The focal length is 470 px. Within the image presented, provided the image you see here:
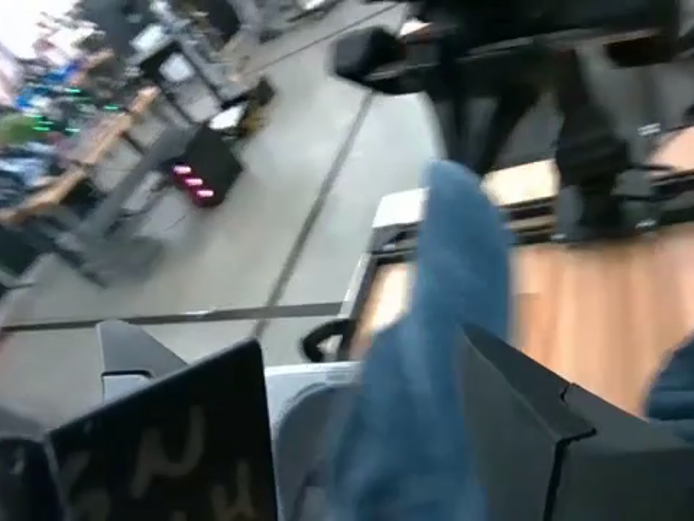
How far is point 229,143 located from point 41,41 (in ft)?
5.41

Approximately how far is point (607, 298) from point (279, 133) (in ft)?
12.74

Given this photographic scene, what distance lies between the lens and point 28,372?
3357 mm

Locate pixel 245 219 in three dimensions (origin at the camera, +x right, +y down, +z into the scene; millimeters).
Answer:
(-721, -294, 3398)

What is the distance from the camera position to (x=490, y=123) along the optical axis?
0.843 feet

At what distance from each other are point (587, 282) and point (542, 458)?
0.61 m

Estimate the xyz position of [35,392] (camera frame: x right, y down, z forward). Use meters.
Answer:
(-1.993, 0.849, 3.092)

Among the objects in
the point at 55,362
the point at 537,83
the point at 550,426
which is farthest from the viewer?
the point at 55,362

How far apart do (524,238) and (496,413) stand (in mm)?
672

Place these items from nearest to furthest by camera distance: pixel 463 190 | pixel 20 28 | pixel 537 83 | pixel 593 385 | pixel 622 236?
pixel 463 190, pixel 537 83, pixel 593 385, pixel 622 236, pixel 20 28

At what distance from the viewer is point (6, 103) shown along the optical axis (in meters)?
3.71

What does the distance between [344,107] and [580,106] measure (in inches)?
137.36

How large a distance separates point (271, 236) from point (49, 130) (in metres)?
1.96

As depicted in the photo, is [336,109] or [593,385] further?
[336,109]

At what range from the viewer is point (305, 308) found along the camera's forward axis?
2332 millimetres

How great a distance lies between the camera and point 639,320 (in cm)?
53.0

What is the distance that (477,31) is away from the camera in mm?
249

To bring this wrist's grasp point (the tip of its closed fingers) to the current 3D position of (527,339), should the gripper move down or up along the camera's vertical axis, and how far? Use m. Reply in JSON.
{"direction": "down", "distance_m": 0.083}

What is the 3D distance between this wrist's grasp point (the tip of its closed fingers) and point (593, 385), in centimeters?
49.6

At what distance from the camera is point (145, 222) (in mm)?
4131

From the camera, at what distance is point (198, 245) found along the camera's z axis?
3.50 m

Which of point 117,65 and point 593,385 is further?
point 117,65

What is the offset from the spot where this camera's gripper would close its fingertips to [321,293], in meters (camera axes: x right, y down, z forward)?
(-0.140, 0.143, 2.258)

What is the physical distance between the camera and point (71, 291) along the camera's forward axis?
13.374 feet

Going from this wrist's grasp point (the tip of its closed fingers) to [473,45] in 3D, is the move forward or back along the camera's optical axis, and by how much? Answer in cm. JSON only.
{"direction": "forward", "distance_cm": 14.5}

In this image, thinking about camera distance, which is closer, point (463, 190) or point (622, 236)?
point (463, 190)

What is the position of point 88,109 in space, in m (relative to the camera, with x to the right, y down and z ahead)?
(-2.002, -1.176, 3.754)
